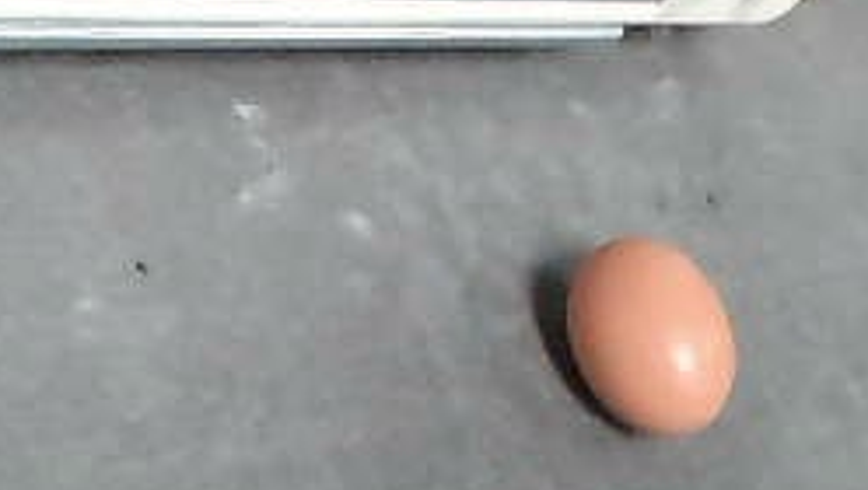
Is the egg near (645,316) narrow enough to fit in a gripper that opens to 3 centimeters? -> No
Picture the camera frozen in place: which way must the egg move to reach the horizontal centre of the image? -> Left
